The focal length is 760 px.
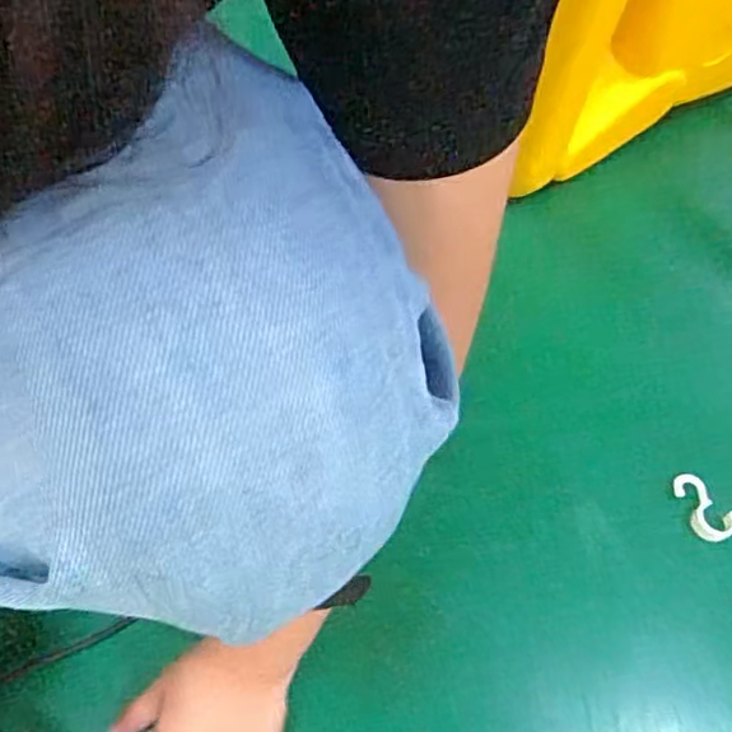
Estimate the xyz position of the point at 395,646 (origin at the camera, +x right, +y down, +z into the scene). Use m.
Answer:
(0.019, 0.212, 0.556)

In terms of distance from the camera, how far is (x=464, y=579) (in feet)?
1.955

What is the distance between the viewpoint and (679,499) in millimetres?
677

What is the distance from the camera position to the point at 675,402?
0.780m

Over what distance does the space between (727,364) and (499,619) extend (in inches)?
15.86

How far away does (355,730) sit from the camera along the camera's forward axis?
52.4cm

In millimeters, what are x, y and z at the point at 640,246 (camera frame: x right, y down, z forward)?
(318, -133, 956)

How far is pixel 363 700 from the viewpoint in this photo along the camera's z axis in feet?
1.752

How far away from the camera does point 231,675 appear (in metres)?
0.429

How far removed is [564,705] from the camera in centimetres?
55.0

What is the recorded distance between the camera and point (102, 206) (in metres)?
0.161

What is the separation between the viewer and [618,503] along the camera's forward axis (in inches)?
26.52

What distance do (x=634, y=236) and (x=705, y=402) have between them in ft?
0.870

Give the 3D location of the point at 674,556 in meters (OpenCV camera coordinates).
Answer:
(0.250, 0.162, 0.643)
